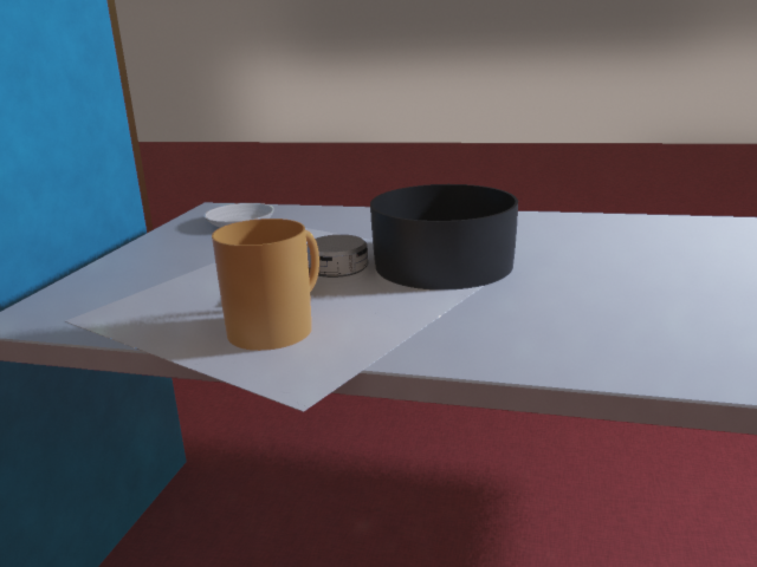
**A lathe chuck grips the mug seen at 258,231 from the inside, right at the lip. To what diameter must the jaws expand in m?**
0.092 m

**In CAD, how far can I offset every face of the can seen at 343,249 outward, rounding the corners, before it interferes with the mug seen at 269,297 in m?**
0.088 m

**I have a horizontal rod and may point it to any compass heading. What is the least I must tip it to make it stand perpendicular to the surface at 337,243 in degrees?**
90 degrees

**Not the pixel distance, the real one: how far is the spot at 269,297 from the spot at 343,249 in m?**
0.223 m

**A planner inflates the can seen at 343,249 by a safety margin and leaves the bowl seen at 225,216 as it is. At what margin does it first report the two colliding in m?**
0.186 m

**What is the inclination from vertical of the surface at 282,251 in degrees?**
0 degrees

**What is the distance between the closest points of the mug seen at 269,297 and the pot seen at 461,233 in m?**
0.103 m

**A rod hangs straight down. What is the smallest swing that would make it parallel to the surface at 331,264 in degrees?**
0 degrees

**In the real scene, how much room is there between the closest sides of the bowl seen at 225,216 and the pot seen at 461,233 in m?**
0.242 m

